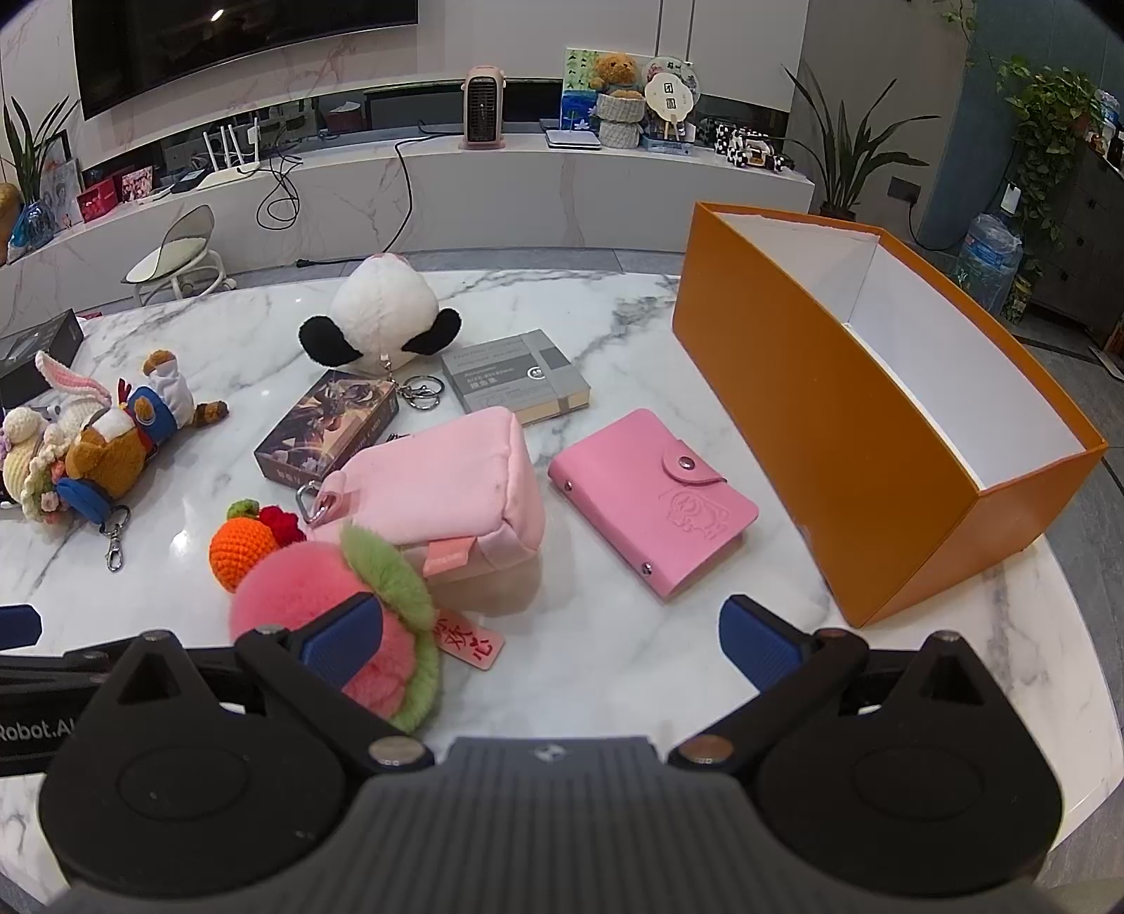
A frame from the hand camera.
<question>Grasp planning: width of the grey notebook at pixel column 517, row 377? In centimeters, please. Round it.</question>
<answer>roughly 8 centimeters</answer>
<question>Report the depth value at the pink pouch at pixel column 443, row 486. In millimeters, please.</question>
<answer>roughly 233 millimeters</answer>
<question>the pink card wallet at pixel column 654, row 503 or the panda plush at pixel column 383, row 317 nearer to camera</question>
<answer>the pink card wallet</answer>
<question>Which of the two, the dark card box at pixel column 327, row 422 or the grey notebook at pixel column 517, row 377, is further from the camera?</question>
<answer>the grey notebook</answer>
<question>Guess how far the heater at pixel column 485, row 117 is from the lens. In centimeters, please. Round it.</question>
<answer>roughly 113 centimeters</answer>
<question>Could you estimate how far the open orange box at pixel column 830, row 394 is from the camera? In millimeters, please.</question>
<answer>roughly 250 millimeters</answer>
